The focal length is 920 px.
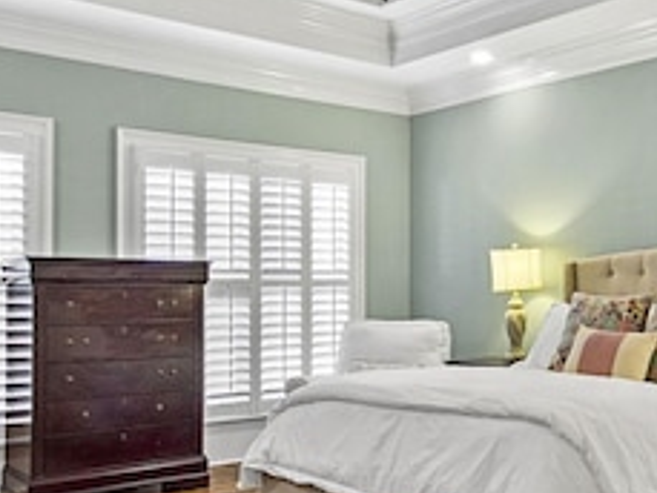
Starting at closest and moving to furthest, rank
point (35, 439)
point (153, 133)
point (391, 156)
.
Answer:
point (35, 439)
point (153, 133)
point (391, 156)

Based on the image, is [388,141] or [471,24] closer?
[471,24]

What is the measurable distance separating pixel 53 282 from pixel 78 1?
57.3 inches

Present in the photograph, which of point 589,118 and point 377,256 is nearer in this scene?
point 589,118

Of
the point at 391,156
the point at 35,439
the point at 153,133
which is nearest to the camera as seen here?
the point at 35,439

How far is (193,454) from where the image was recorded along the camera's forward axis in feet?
18.1

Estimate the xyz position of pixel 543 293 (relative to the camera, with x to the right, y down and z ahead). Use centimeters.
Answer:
(140, 31, 581)

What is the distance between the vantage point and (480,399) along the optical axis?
3088mm

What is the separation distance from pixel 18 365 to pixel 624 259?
3.39 meters

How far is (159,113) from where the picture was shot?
19.8 feet

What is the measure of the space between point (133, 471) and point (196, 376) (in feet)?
2.08

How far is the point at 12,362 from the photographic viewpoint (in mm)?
5423

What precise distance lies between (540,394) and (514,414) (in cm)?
21

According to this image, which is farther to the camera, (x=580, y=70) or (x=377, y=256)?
(x=377, y=256)

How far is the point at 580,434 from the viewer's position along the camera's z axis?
2.67 m

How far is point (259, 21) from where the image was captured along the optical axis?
5743 mm

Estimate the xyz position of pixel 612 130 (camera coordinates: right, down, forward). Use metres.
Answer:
(1.70, -0.70, 5.37)

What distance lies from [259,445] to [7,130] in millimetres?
2475

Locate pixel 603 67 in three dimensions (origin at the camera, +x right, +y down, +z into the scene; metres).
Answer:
(1.66, -1.08, 5.43)

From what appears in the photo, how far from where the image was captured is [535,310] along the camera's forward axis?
583cm

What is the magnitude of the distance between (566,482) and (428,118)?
4591 millimetres

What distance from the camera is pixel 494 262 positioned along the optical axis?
583 centimetres

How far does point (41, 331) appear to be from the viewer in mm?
5104
